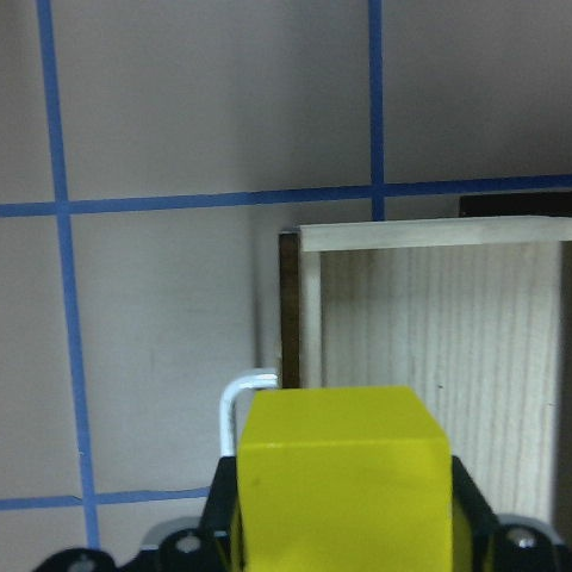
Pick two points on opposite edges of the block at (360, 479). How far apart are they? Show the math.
Real span: about 5.1 cm
Opposite edges: (238, 479), (451, 479)
Span in pixels = 451 - 238 = 213 px
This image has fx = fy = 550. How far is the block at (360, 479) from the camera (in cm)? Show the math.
Distance = focal length * real span / span in pixels = 550 * 5.1 / 213 = 13.2 cm
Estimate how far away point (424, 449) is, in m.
0.132
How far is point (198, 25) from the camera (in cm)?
40.4
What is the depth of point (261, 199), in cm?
42.4
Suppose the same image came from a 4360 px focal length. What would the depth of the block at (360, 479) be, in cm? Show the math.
Distance = focal length * real span / span in pixels = 4360 * 5.1 / 213 = 104.4 cm
